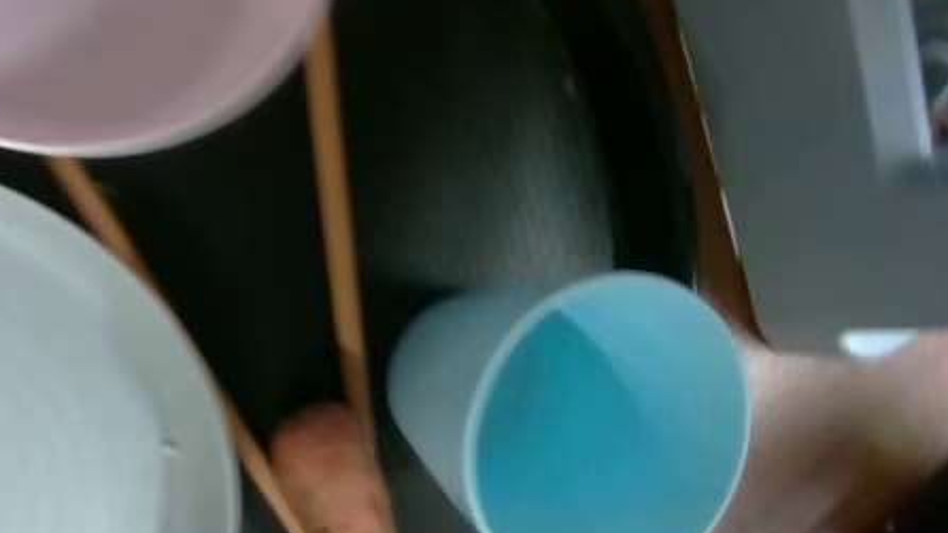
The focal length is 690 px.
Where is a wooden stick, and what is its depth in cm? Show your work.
Pixel: (324, 90)
Edge pixels: (317, 34), (357, 414)
Size in the image = √((357 − 317)² + (414 − 34)²) = 382 px
Physical size ≈ 11.5 cm
Depth = focal length × physical size ÷ size in the image = 690 × 11.5 ÷ 382 = 20.8 cm
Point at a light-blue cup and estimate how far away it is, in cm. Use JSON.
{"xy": [570, 389], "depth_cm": 21.5}
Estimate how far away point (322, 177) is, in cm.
21.0
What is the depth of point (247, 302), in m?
0.21
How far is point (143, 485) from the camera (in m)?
0.21
